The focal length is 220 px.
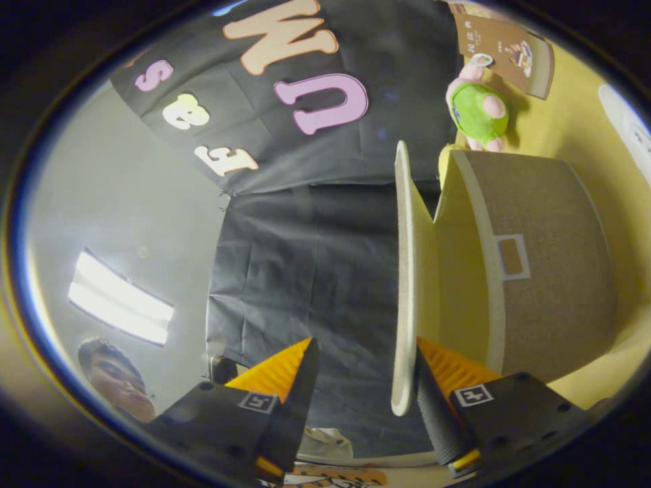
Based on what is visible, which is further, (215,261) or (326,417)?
(215,261)

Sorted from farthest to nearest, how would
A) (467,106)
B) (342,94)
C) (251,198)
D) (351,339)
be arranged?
(251,198) → (351,339) → (342,94) → (467,106)

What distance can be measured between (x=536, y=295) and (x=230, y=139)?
3.832ft

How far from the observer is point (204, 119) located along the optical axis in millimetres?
756

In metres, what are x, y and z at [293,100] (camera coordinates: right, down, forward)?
(-0.145, -0.593, 0.644)

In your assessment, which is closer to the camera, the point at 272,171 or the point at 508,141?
the point at 508,141

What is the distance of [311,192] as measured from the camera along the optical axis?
112.4 cm

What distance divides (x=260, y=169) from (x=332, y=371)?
113.6 centimetres

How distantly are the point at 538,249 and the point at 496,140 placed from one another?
10.35 inches

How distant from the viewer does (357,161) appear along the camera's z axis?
90.8 cm

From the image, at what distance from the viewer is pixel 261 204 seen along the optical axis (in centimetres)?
123.3

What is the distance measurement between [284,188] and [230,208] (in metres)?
0.412

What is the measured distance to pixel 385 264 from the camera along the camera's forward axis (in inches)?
33.11

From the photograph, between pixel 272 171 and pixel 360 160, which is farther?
pixel 272 171

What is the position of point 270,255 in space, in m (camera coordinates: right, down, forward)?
(-0.266, 0.063, 1.056)

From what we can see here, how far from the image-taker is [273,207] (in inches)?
46.53

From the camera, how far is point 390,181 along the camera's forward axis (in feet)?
3.209

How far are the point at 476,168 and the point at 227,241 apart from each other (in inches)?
50.51

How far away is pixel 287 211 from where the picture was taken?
112.9cm

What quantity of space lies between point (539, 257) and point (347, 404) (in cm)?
91.8

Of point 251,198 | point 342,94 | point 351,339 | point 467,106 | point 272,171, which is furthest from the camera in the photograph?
point 251,198

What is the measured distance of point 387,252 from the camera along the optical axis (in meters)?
0.858

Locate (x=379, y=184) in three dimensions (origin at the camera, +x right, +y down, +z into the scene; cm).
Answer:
(24.9, -32.9, 101.1)
